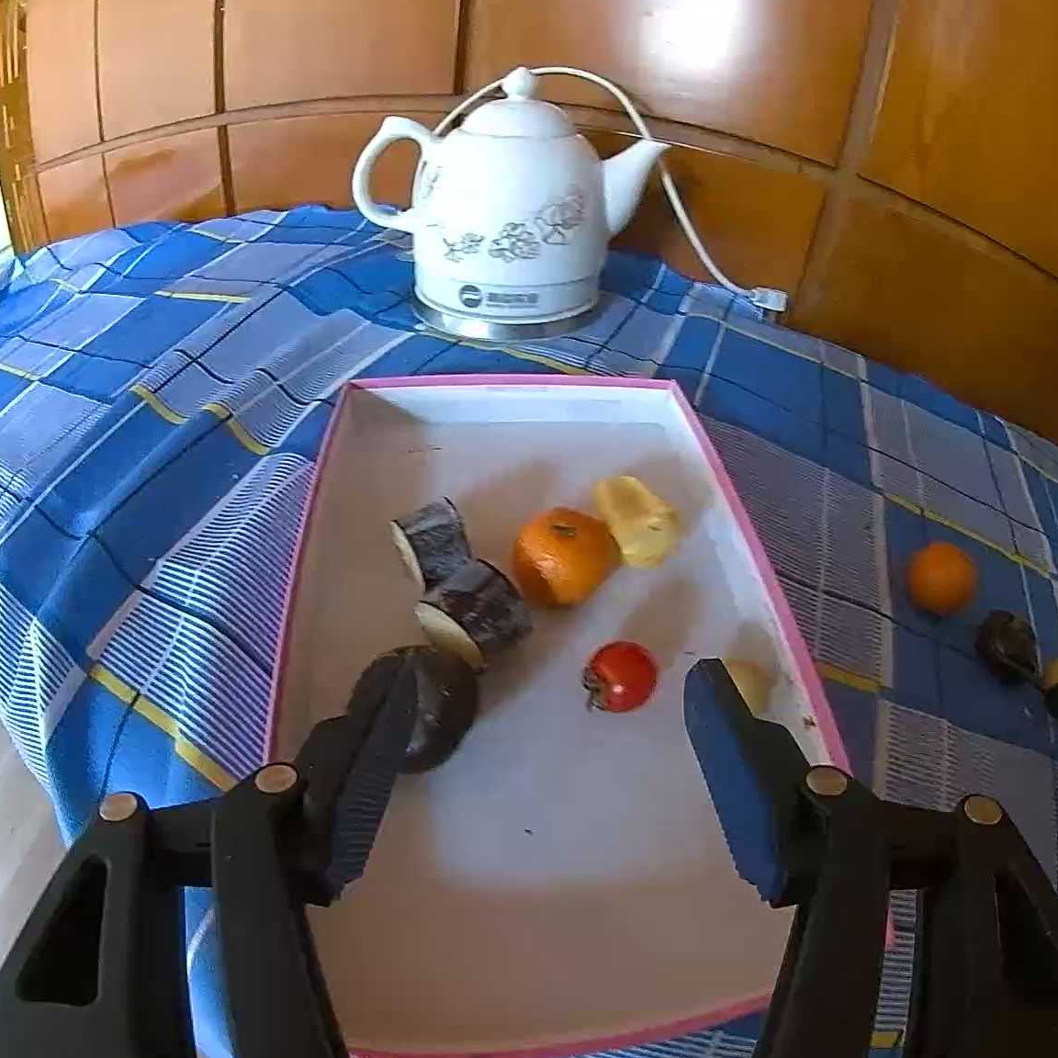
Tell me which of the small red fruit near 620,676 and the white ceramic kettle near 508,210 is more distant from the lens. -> The white ceramic kettle is farther.
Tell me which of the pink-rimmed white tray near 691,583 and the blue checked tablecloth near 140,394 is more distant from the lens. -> The blue checked tablecloth is farther.
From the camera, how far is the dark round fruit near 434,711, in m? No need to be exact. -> Maybe 0.16 metres.
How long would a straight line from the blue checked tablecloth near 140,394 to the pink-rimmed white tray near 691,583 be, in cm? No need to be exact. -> Close to 36 centimetres.
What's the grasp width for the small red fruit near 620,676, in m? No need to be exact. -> I'd put it at 0.03 metres.
